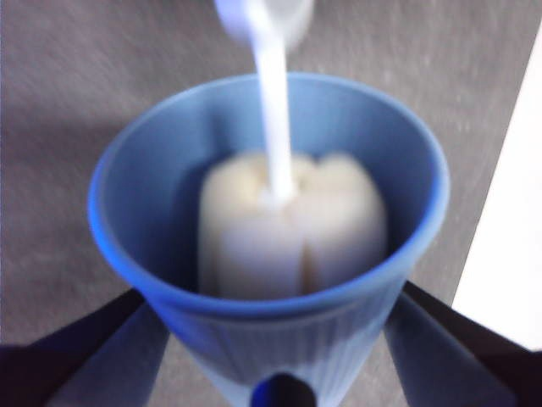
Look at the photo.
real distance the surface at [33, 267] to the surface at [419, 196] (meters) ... 0.16
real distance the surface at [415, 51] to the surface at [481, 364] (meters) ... 0.33
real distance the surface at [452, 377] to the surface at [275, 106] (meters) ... 0.08
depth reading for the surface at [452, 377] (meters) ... 0.09
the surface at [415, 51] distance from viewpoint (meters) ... 0.34
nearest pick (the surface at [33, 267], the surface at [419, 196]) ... surface at [419, 196]
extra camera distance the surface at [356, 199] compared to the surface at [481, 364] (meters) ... 0.03
